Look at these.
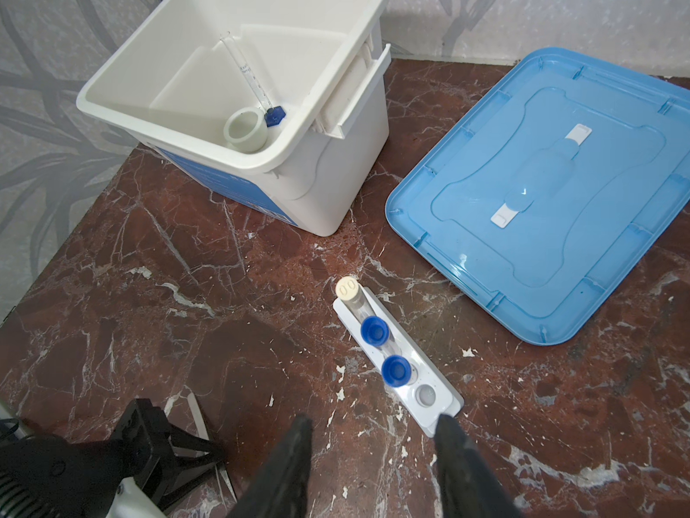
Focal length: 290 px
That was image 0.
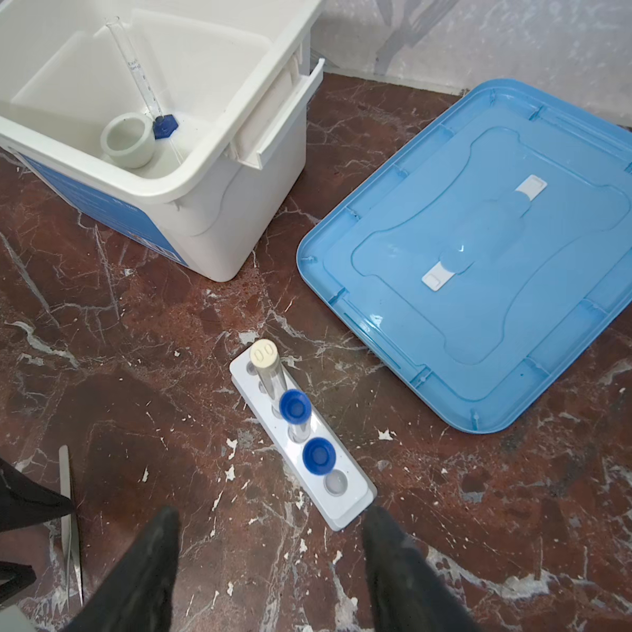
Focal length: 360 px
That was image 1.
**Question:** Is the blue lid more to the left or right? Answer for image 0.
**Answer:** right

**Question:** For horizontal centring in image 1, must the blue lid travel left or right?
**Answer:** left

